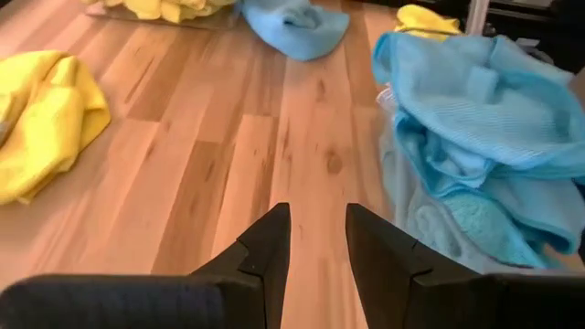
<question>which way to nudge the arm for the yellow towel at <41, 114>, left or right
A: left
B: right</question>
<answer>A</answer>
<question>Guess how far the yellow towel at <41, 114> is from the lens.
A: 0.197 m
B: 0.280 m
C: 0.139 m</question>
<answer>B</answer>
<question>For the yellow towel at <41, 114>, give the up-or-down offset from the gripper's boresight in the wrist image. I need it in m.</question>
<answer>Up by 0.007 m.</answer>
